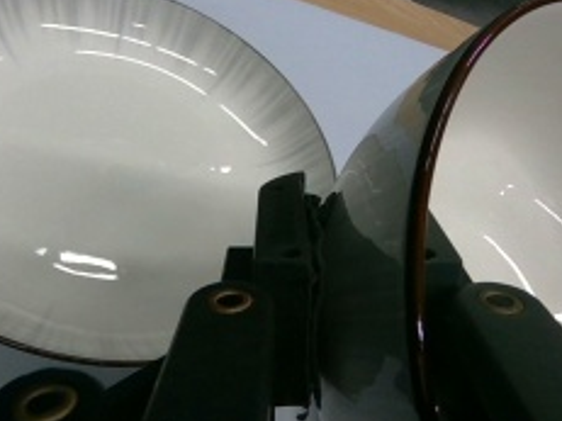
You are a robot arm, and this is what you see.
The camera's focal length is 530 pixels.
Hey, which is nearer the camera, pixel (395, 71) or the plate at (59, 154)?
The plate at (59, 154).

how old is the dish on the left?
I can't tell its age from a photo.

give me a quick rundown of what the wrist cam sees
A dark gripper is closed around the wall of a bowl with a dark brown rim and a pale interior. A large, shiny off-white plate with a dark edge sits to the left. Behind them is a pale bluish surface, with a strip of light wood colour near the top.

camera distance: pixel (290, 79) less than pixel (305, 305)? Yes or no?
No.

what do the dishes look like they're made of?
Glazed ceramic, by the look of it.

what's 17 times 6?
17 times 6 is 102.

